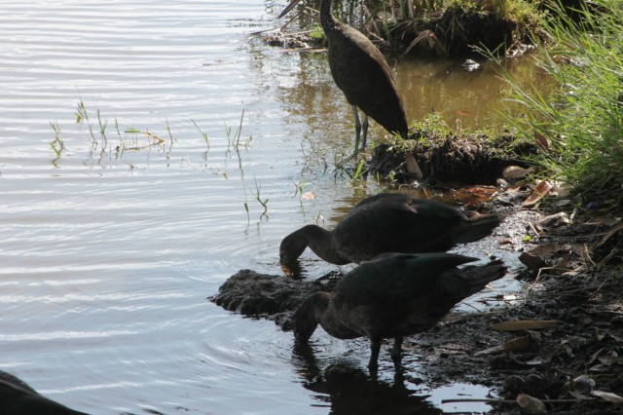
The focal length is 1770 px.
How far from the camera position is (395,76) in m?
22.3

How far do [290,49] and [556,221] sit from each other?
13.0 metres

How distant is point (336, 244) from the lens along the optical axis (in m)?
11.5

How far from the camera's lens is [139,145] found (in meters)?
17.1

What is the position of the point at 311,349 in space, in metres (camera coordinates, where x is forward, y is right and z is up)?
(9.86, 0.00, -0.79)

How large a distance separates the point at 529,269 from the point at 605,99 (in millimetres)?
1948

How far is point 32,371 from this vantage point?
9133 millimetres

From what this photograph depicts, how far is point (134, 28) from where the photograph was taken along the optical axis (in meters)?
26.4

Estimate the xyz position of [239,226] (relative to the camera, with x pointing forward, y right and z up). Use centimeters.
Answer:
(1345, -54, -14)

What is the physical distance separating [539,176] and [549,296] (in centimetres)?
405

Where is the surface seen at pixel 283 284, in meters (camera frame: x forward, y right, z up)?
(11.26, -0.18, -0.49)

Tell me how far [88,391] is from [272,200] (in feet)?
19.6

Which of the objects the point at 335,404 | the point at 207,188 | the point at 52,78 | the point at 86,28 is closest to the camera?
the point at 335,404

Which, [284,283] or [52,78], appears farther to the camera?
[52,78]

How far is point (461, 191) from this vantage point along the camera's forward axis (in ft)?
48.4

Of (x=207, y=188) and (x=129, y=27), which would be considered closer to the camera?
(x=207, y=188)

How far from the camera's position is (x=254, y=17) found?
93.2ft

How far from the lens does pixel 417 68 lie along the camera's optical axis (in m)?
23.1

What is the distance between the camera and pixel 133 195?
14.6m

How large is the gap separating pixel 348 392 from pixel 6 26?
60.7 feet

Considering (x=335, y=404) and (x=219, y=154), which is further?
(x=219, y=154)

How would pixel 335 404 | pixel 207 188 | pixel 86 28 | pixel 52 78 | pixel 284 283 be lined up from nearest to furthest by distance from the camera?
pixel 335 404, pixel 284 283, pixel 207 188, pixel 52 78, pixel 86 28

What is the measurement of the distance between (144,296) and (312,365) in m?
2.00
